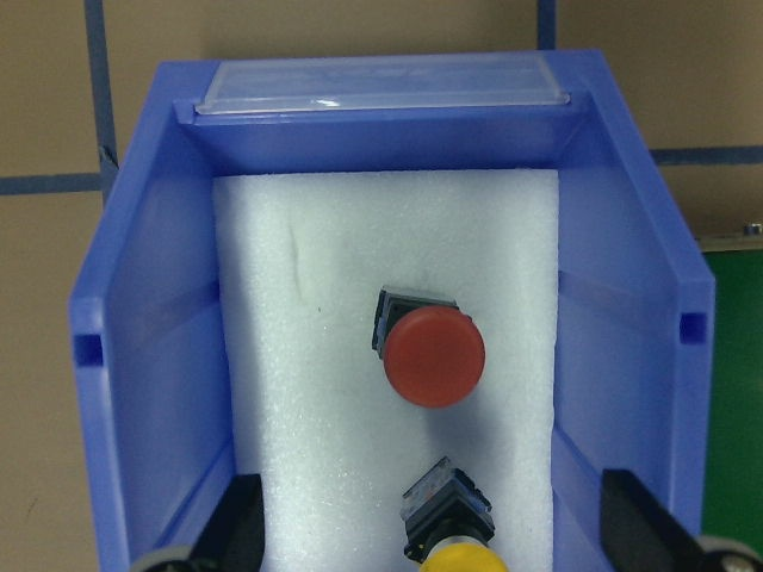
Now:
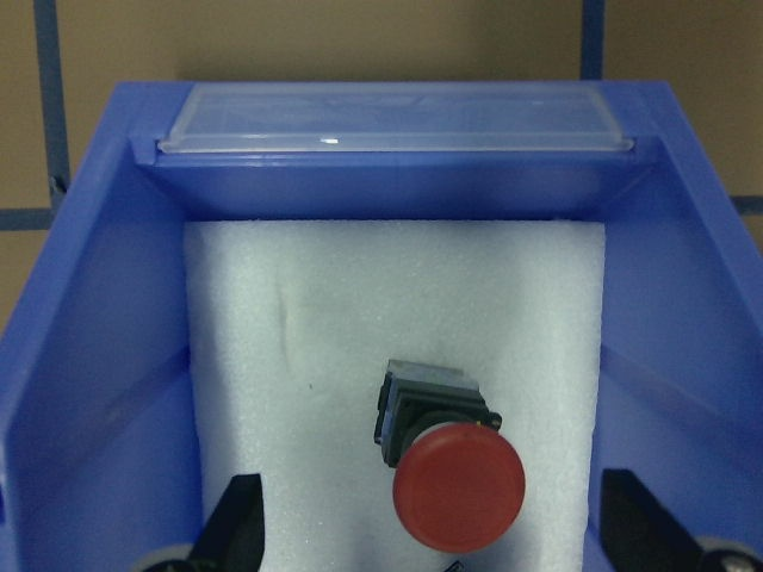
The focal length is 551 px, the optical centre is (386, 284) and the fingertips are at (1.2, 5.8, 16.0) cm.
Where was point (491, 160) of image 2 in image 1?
[458, 113]
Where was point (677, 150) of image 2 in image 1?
[603, 102]
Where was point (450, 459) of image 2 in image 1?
[425, 331]
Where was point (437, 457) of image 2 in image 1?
[416, 329]
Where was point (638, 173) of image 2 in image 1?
[576, 123]
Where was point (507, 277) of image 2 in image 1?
[478, 215]
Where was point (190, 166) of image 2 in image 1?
[220, 124]
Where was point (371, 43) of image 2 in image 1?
[362, 27]
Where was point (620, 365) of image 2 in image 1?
[574, 282]
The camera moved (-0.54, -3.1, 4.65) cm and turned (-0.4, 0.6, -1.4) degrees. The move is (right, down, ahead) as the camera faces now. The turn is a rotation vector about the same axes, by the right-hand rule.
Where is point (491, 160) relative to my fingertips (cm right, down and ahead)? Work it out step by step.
In image 1: (458, 113)
Lens distortion: small
Without the rotation = (458, 113) rotated by (0.4, -0.6, 1.4) degrees = (456, 111)
Parallax in y = 111 - 160 = -49 px
Pixels from centre = 111 - 284 = -173 px
Depth = (focal length * move down - pixels from centre * move ahead) / parallax = (551 * (-3.1) - (-173) * 4.65) / (-49) = (-1708.1 - (-804.45)) / (-49) = -903.65 / (-49) = 18.4 cm
Right of the camera = (x - centre x) * depth / focal length = (491 - 386) * 18.4 / 551 = 3.5 cm
Down from the camera = (y - centre y) * depth / focal length = (160 - 284) * 18.4 / 551 = -4.1 cm
From the fingertips = (right, down, depth) - fingertips = (3.5, -4.1, 18.4) - (1.2, 5.8, 16.0) = (2.3, -9.9, 2.4) cm
Is that point where the fingertips would close? no
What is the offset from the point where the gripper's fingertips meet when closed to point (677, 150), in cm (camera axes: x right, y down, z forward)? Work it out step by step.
In image 1: (603, 102)
Lens distortion: small
Without the rotation = (603, 102) rotated by (0.4, -0.6, 1.4) degrees = (601, 104)
Parallax in x = 601 - 677 = -76 px
Pixels from centre = 601 - 386 = 215 px
Depth = (focal length * move right - pixels from centre * move ahead) / parallax = (551 * (-0.54) - 215 * 4.65) / (-76) = (-297.54 - 999.75) / (-76) = -1297.29 / (-76) = 17.1 cm
Right of the camera = (x - centre x) * depth / focal length = (677 - 386) * 17.1 / 551 = 9.0 cm
Down from the camera = (y - centre y) * depth / focal length = (150 - 284) * 17.1 / 551 = -4.2 cm
From the fingertips = (right, down, depth) - fingertips = (9.0, -4.2, 17.1) - (1.2, 5.8, 16.0) = (7.8, -10.0, 1.1) cm
Is that point where the fingertips would close? no
